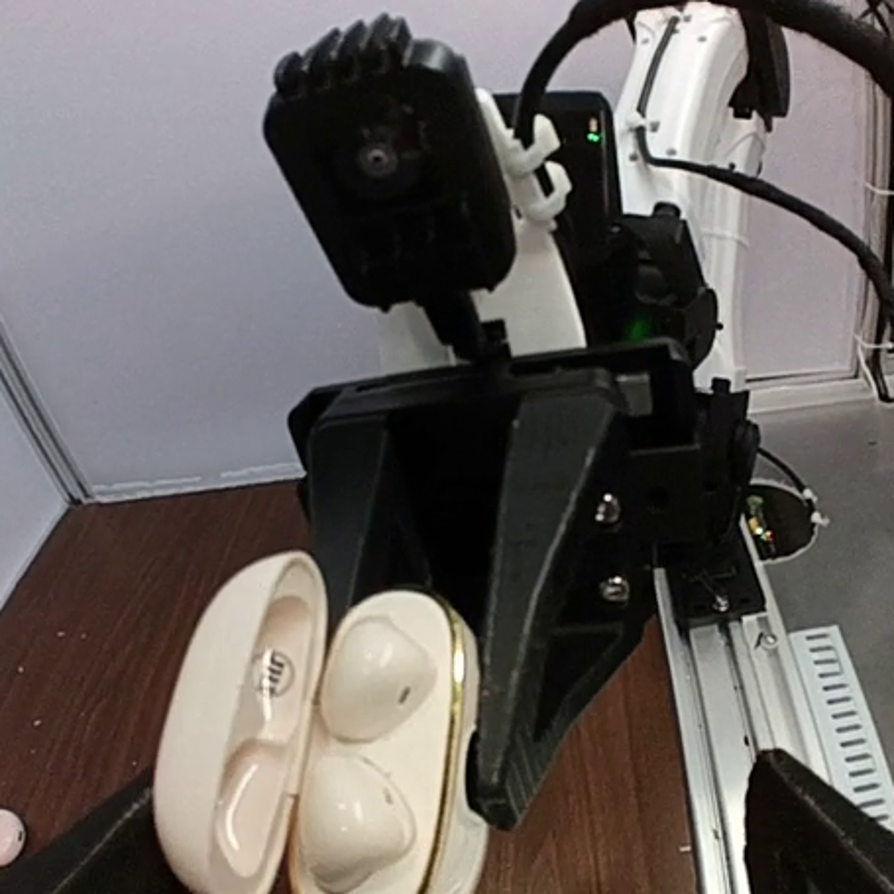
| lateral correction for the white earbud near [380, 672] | Left by 1.4 centimeters |
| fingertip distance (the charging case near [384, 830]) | 2.5 centimeters |
